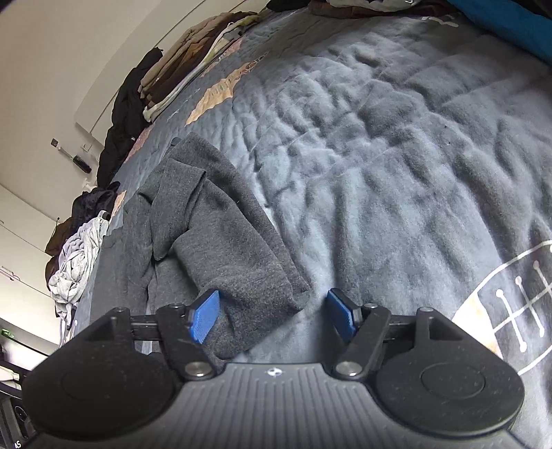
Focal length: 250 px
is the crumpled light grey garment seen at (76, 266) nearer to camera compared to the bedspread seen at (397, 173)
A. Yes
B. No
B

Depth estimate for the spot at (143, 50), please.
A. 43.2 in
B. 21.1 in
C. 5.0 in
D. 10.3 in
A

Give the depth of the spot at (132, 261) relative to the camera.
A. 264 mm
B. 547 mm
A

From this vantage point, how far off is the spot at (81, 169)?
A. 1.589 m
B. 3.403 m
A

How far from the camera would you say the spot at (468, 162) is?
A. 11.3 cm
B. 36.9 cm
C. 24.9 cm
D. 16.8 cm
A

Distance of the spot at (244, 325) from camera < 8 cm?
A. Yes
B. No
B

